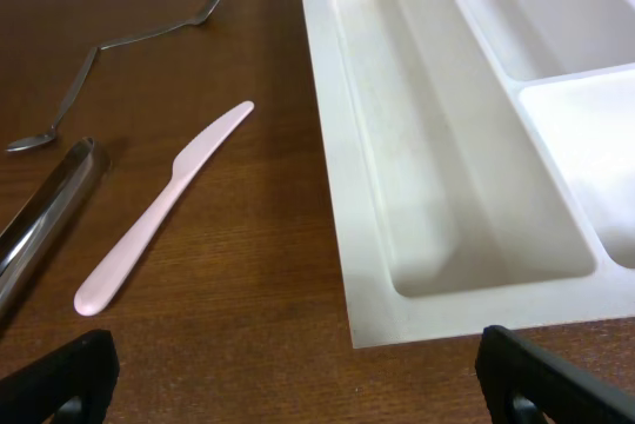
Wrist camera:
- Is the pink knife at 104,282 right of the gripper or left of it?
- left
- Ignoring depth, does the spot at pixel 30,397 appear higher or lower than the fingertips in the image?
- lower
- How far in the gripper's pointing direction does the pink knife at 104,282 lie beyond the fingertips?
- 4.2 inches
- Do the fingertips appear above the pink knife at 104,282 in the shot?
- no
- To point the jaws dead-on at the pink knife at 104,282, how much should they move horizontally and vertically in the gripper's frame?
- left: 4.4 inches, down: 2.3 inches
